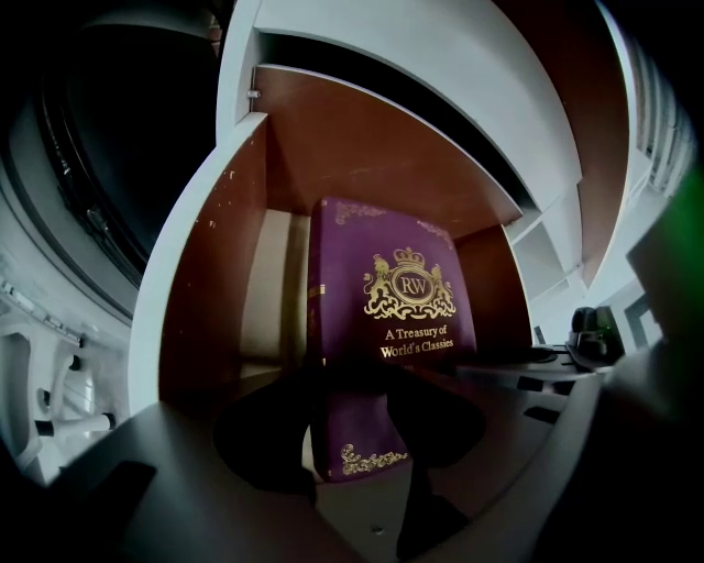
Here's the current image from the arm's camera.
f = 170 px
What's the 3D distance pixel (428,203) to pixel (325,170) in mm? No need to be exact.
107mm
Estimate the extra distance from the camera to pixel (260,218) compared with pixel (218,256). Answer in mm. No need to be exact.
71mm
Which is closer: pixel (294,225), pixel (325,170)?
pixel (325,170)
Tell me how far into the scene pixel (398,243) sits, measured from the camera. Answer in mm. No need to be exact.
147mm
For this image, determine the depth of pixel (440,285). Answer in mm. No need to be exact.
148mm
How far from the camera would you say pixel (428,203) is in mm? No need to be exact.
153mm
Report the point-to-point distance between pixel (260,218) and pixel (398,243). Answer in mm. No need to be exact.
131mm
